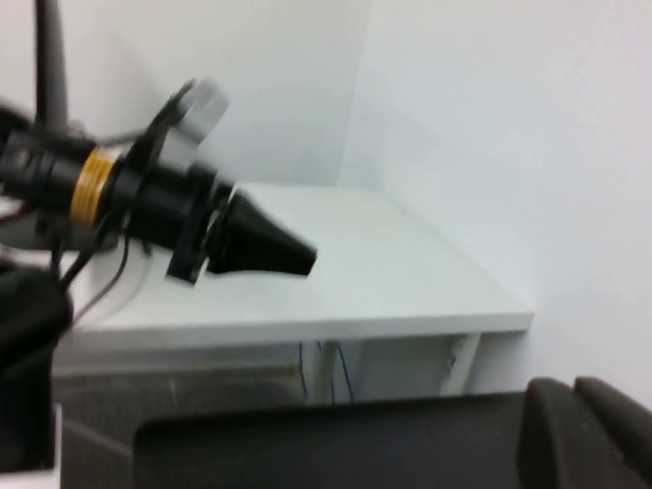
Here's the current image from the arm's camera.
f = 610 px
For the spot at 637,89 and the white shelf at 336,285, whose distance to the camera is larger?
The white shelf at 336,285
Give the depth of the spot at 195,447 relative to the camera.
65cm
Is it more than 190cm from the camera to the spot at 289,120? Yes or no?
No
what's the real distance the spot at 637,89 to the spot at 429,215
46cm
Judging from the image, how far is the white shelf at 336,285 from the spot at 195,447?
32cm
